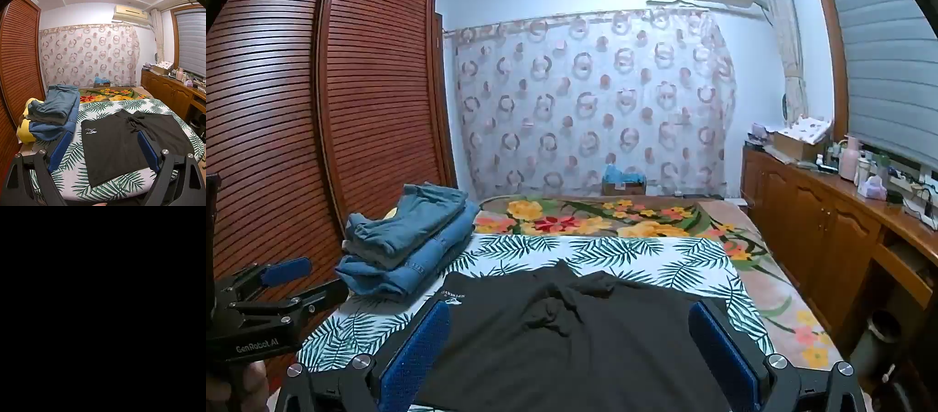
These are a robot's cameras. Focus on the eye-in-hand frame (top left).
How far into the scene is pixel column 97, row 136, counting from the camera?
About 0.31 meters.
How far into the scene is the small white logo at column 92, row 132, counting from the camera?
Roughly 0.33 meters from the viewpoint.
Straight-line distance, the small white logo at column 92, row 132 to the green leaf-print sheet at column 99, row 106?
Around 0.19 meters, point to point.
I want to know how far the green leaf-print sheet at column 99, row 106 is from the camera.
About 0.49 meters from the camera.
